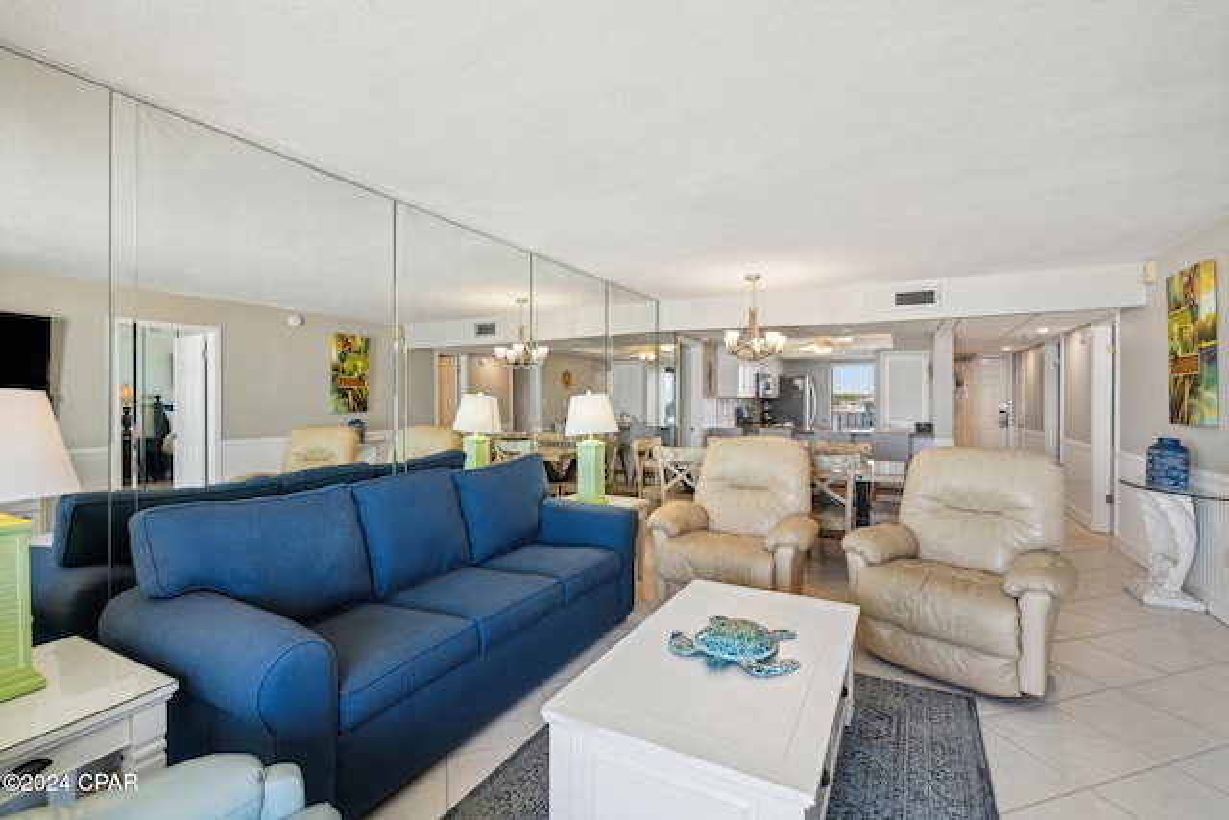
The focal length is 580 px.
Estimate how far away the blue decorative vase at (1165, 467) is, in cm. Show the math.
Edges: (1169, 437), (1169, 491)
Physical size: about 33.1 cm
Apparent size = 491 - 437 = 54 px
Distance = focal length * physical size / apparent size = 580 * 33.1 / 54 = 355.5 cm
